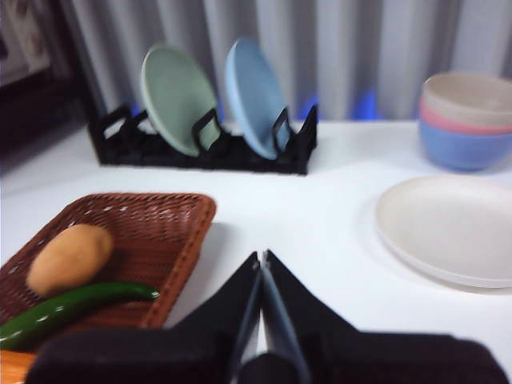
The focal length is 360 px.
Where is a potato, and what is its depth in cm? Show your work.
Pixel: (72, 259)
Opposite edges: (50, 241), (89, 280)
Size in the image = √((89 − 50)² + (280 − 241)²) = 55 px
True size ≈ 5.6 cm
Depth = focal length × true size ÷ size in the image = 360 × 5.6 ÷ 55 = 36.7 cm
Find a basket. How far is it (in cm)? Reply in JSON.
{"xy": [158, 230], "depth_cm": 46.5}
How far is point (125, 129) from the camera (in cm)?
69.9
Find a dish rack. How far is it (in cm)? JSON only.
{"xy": [130, 147], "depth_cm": 69.8}
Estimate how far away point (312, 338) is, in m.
0.065
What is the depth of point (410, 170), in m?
0.581
